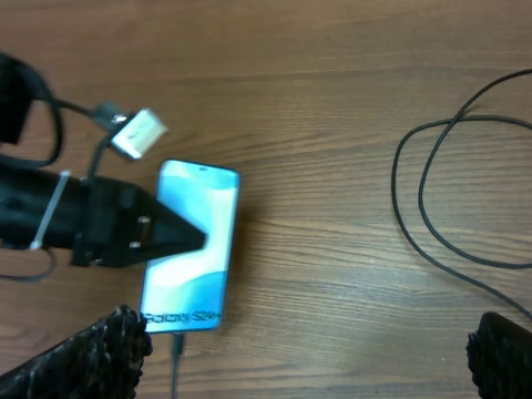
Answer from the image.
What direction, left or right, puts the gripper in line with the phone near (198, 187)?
left

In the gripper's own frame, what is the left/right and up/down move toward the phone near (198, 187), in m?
0.111 meters to the left and 0.061 meters down

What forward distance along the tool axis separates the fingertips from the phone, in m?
about 0.241 meters

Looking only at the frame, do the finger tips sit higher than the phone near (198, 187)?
no

